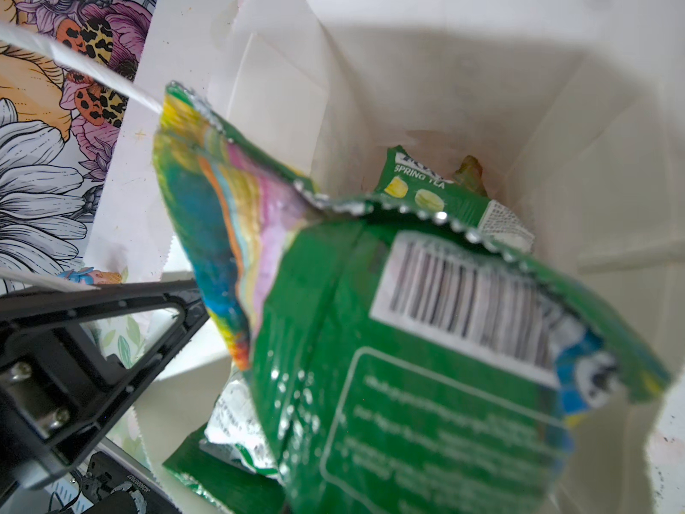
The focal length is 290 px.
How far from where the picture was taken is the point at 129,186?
0.498 meters

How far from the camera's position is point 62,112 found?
496 mm

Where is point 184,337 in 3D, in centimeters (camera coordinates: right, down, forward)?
(-7.0, 3.4, 13.0)

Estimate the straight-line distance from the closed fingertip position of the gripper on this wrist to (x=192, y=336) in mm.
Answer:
84

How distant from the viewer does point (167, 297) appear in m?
0.127

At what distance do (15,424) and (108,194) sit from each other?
0.519 meters

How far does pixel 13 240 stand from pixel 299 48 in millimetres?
624

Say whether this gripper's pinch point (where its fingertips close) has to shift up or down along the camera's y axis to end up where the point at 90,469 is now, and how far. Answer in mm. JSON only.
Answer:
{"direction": "down", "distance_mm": 262}

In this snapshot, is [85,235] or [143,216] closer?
[143,216]

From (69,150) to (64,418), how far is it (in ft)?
1.911

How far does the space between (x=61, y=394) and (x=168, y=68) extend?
531 mm

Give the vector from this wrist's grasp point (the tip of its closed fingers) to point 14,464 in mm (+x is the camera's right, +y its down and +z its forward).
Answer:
(-120, 14, 13)

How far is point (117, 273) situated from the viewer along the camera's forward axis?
0.490 metres

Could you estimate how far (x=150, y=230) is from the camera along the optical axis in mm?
476

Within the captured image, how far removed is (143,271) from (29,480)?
0.424 meters

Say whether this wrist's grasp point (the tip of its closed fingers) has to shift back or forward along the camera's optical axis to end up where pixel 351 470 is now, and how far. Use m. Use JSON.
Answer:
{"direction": "back", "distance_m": 0.039}

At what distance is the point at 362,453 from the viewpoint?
53 mm

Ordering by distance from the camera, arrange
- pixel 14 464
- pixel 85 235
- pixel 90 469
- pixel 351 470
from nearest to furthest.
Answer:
pixel 351 470 < pixel 14 464 < pixel 90 469 < pixel 85 235

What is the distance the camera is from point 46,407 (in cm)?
10.9

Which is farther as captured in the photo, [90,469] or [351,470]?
[90,469]

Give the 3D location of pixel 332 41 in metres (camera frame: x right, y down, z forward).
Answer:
(-0.004, -0.083, 0.123)

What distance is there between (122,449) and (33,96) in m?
0.521

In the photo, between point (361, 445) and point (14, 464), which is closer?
point (361, 445)

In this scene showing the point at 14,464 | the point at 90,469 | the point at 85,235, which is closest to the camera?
the point at 14,464

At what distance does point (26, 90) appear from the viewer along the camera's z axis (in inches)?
17.88

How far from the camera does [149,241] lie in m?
0.476

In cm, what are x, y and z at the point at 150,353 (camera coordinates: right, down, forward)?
(-8.2, 3.9, 12.5)
